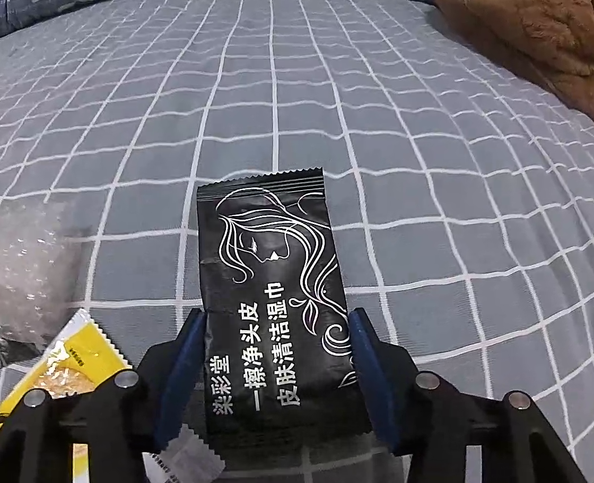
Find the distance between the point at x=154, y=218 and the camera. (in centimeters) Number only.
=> 16.0
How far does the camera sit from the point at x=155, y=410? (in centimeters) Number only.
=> 6.2
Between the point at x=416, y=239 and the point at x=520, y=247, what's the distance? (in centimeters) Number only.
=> 7.7
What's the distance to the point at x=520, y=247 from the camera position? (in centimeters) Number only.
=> 17.1
